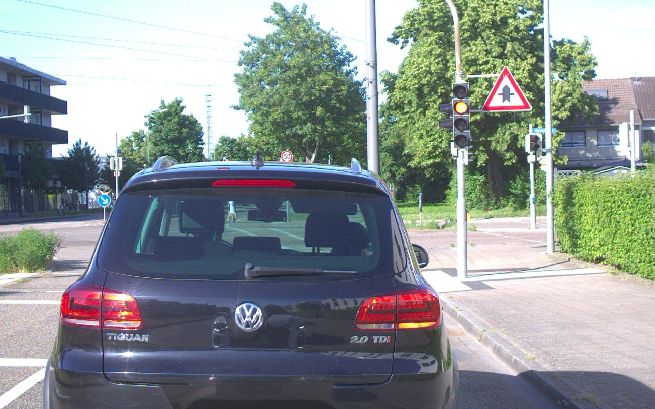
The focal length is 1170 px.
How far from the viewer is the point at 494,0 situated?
5005cm

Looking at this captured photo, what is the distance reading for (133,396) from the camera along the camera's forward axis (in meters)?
4.68

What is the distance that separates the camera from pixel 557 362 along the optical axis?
9.85 meters

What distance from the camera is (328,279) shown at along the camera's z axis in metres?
4.79

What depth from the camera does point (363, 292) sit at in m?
4.77

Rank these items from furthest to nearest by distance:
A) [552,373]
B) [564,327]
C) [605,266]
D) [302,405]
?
[605,266] → [564,327] → [552,373] → [302,405]

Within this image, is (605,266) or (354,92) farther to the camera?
(354,92)

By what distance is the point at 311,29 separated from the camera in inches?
2587

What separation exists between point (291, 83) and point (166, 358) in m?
62.0

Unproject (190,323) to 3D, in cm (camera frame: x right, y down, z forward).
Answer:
(-54, 49, 468)

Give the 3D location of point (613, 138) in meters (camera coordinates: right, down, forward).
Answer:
(17.52, -3.71, 70.96)

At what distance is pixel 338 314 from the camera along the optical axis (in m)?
4.68

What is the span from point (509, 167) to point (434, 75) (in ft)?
20.3

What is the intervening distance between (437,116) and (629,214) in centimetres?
3154

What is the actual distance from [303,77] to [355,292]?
6213 centimetres

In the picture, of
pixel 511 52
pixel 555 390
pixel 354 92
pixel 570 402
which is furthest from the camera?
pixel 354 92

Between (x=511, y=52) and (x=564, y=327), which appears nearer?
(x=564, y=327)

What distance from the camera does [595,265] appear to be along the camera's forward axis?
20624mm

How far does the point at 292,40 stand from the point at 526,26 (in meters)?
22.1

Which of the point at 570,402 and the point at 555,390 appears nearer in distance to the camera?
the point at 570,402

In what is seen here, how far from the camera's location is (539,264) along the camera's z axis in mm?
21830

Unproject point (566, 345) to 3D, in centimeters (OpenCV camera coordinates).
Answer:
(226, 135, 1094)

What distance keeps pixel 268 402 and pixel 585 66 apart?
47589 millimetres
